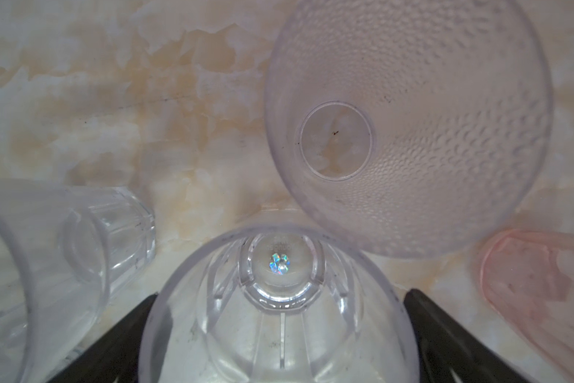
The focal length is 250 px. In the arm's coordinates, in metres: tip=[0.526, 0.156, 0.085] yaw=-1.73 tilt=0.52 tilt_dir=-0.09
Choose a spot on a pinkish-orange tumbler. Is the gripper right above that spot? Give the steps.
Pinkish-orange tumbler: at (566, 298)
Going straight down, the gripper lands at: (285, 252)
Offset right in the image ≈ 0.124 m
Offset up in the image ≈ -0.003 m
Image right, in the arm's axes = (cos(yaw), sin(yaw)) = (cos(-1.73), sin(-1.73)) = (-0.159, -0.987)
Image up, in the arm's axes = (-sin(yaw), cos(yaw)) = (0.987, -0.159)
Move = offset right × image right + offset up × image up = 0.124 × (-0.159, -0.987) + (-0.003) × (0.987, -0.159) = (-0.023, -0.122) m
Goal = tip + move = (0.526, 0.156) + (-0.023, -0.122) = (0.503, 0.034) m
Length of the move = √((-0.023)² + (-0.122)²) = 0.124 m
Lined up (within 0.02 m)? 0.124 ≥ 0.02, so no
